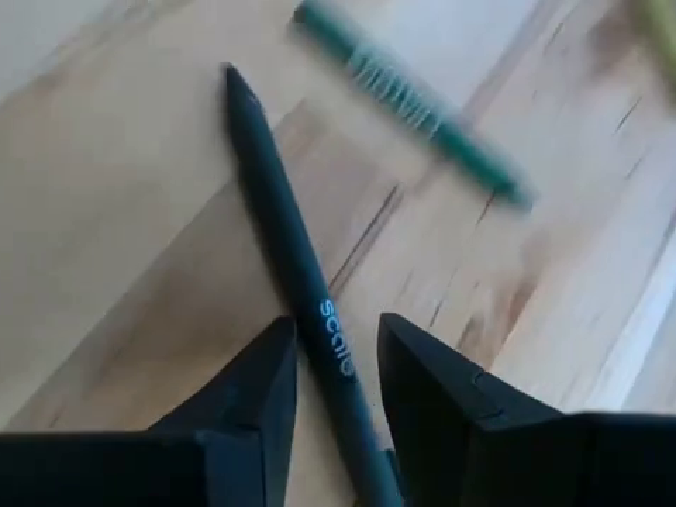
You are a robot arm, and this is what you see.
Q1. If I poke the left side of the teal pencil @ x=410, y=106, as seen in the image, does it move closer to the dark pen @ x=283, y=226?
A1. no

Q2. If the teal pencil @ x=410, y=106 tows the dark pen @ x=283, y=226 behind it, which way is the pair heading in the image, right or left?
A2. right

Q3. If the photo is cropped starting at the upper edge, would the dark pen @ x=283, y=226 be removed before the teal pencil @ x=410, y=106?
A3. no

